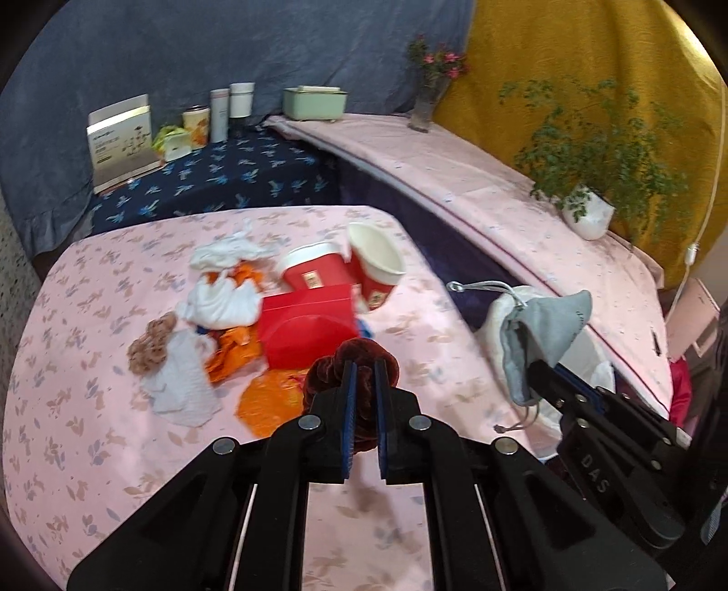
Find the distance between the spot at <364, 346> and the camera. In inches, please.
approximately 5.3 in
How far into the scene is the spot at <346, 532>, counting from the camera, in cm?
approximately 16.5 cm
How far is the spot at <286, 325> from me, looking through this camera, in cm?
approximately 22.7 cm
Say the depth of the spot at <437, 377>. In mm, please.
approximately 286 mm
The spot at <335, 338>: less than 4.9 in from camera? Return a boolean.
false
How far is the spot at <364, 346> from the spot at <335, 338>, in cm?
approximately 9.7 cm
